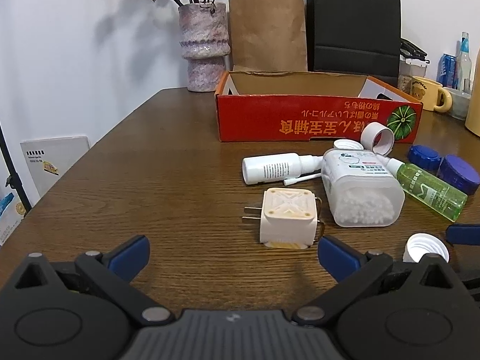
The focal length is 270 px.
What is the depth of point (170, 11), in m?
0.677
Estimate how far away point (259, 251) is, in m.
0.206
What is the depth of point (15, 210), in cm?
100.6
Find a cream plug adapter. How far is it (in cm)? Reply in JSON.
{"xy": [288, 219], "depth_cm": 19.1}
